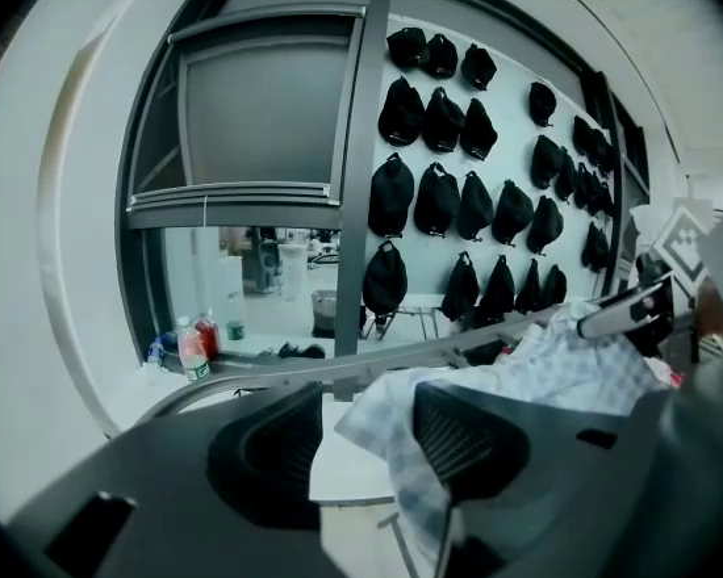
dist the surface at x=214, y=293 to the surface at x=335, y=452 = 826 mm.
dist the surface at x=406, y=188 to the surface at x=189, y=205 = 685 mm.
dist the surface at x=410, y=313 to the surface at x=477, y=217 = 428 mm.
